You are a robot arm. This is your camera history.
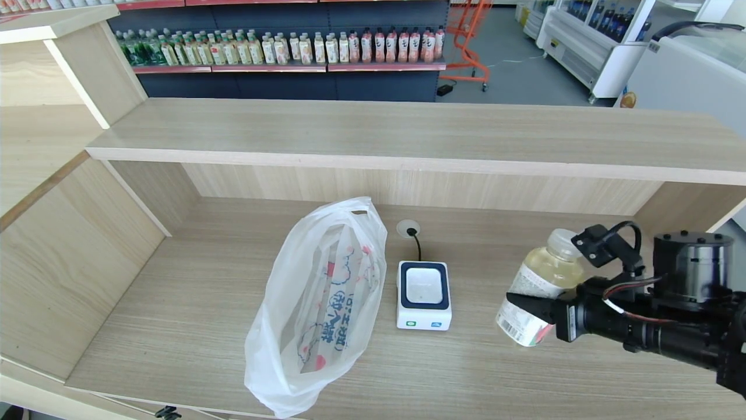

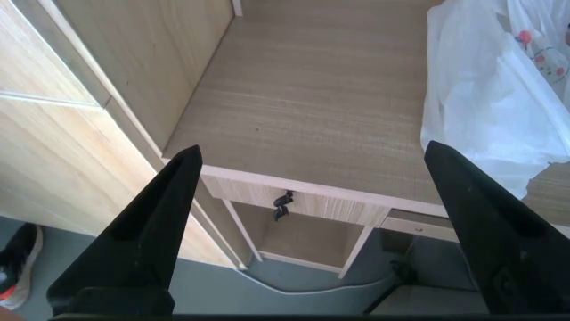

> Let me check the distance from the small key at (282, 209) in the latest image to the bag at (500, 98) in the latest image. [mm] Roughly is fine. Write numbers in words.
Two hundred ninety millimetres
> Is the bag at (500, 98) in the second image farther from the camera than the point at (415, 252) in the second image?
No
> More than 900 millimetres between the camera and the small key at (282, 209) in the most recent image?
No
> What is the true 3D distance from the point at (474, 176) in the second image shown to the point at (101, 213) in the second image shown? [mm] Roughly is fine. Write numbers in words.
Seven hundred thirty-five millimetres
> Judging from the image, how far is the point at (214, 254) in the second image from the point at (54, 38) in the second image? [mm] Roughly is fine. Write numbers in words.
Six hundred seventy-five millimetres
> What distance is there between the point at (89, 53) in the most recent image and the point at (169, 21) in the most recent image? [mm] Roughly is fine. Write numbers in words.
One hundred thirty-nine millimetres
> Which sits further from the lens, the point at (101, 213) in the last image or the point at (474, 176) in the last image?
The point at (101, 213) in the last image
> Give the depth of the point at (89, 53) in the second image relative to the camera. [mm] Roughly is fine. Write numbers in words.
Two hundred sixty millimetres
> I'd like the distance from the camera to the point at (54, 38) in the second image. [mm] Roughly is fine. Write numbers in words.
Two hundred thirty-seven millimetres
